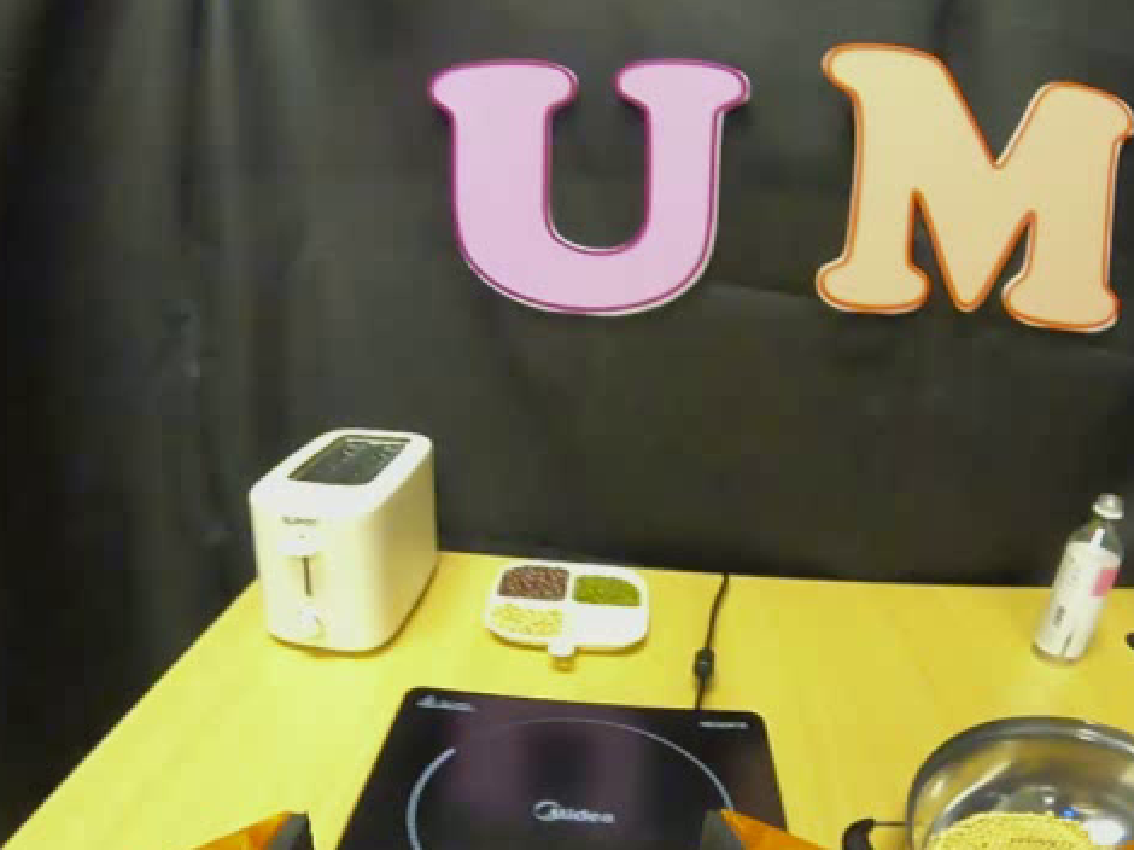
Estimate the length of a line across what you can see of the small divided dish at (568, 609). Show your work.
Physical span: about 15.8 cm
Edge pixels: (486, 609), (647, 609)
Apparent span = 647 - 486 = 161 px
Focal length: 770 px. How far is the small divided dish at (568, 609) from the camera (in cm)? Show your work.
Depth = focal length * physical span / apparent span = 770 * 15.8 / 161 = 75.6 cm
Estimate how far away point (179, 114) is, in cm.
71.0
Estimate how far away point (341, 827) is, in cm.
45.6
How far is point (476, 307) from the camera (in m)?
0.769
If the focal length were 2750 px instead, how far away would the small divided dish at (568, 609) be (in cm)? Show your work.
Depth = focal length * physical span / apparent span = 2750 * 15.8 / 161 = 269.9 cm
